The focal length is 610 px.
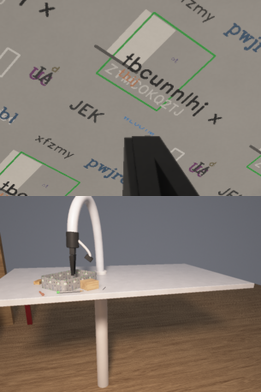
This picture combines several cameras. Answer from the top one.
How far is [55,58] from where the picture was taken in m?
0.150

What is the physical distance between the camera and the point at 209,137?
17.1 centimetres

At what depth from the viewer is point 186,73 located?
156mm

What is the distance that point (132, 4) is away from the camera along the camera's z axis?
14.3 centimetres

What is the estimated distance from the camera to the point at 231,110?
0.542ft
